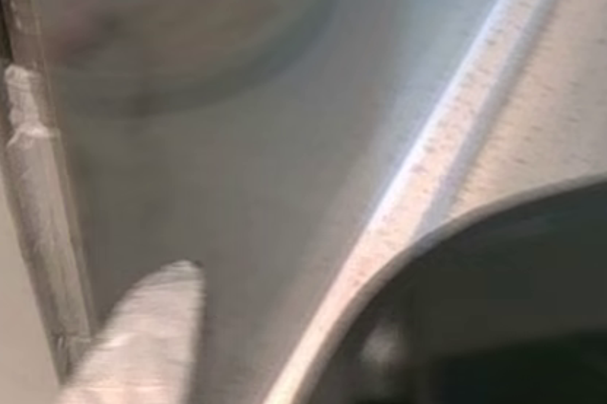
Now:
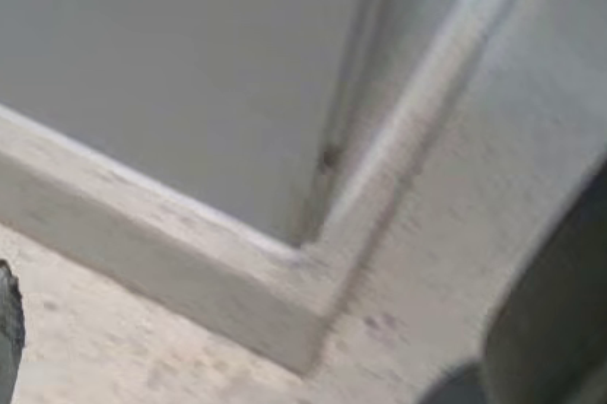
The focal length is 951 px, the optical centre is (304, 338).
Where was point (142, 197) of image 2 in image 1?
out of view
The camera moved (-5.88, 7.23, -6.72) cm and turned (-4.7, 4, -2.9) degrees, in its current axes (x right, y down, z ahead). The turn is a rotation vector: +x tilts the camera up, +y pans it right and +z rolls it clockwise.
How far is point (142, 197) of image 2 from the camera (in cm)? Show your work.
Same point in image 1: out of view, so can't triangulate
Estimated depth ~ 29.9 cm
